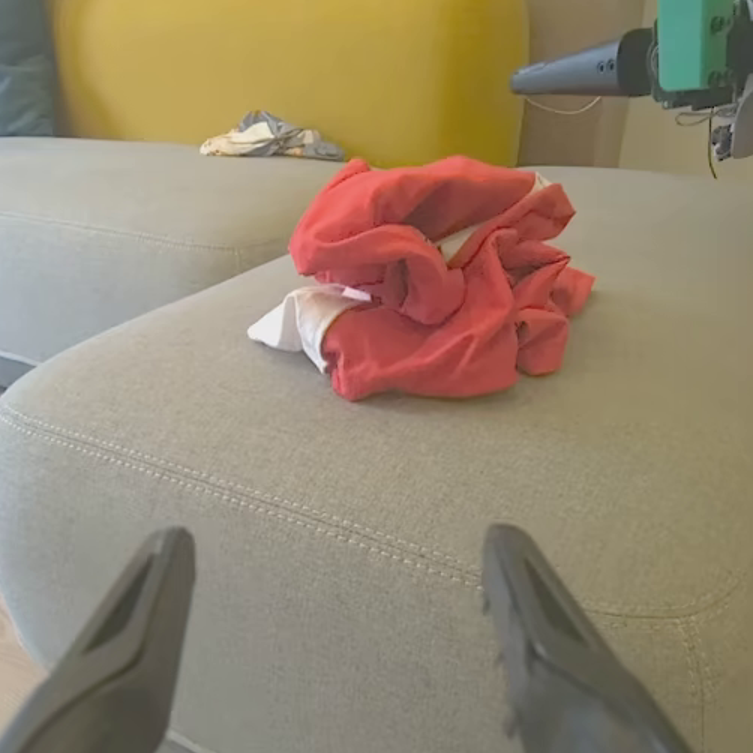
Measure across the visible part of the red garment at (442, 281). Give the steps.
True span ≈ 14.0 cm
Edges: (437, 162), (447, 397)
Span in pixels = sqrt((447 - 437)^2 + (397 - 162)^2) = 235 px
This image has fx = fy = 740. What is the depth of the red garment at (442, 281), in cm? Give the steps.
Depth = focal length * true span / span in pixels = 740 * 14.0 / 235 = 44.1 cm
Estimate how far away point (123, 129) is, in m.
1.512
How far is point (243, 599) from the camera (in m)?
0.428
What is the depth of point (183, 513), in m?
0.440
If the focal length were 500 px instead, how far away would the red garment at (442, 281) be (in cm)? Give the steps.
Depth = focal length * true span / span in pixels = 500 * 14.0 / 235 = 29.8 cm
